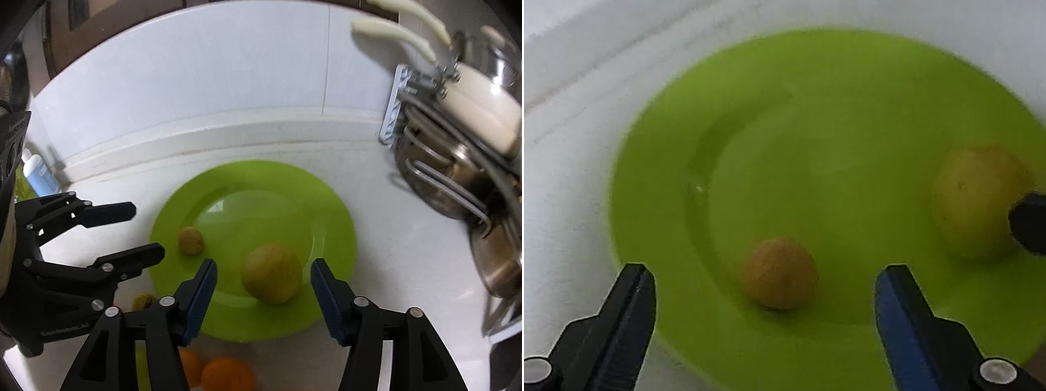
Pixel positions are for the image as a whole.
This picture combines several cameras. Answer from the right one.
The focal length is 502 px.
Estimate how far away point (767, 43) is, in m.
0.285
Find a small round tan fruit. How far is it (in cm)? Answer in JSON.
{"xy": [782, 274], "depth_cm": 18.1}
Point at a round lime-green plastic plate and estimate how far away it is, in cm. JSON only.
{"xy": [837, 100], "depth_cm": 27.3}
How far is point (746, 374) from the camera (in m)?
0.164
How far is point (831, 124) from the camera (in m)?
0.261
